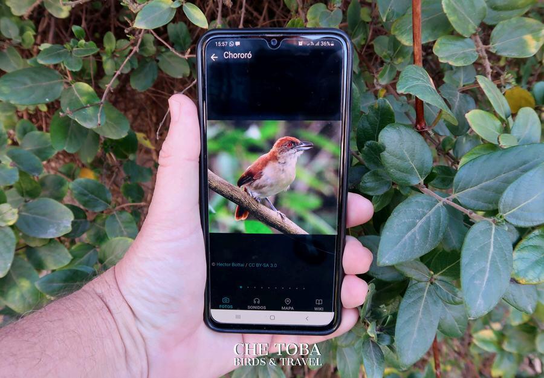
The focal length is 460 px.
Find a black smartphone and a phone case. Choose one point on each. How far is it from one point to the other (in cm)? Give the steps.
Black smartphone: pixel (274, 176), depth ≈ 25.0 cm
Phone case: pixel (341, 173), depth ≈ 24.4 cm
Gap in the image plane ≈ 3.6 cm
Depth gap = 25.0 - 24.4 = 0.6 cm
Straight-line distance = √(gap in the image plane² + depth gap²) = √(3.6² + 0.6²) = 3.6 cm
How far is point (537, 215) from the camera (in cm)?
18.0
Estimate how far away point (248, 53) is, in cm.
23.7
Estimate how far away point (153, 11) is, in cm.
22.1
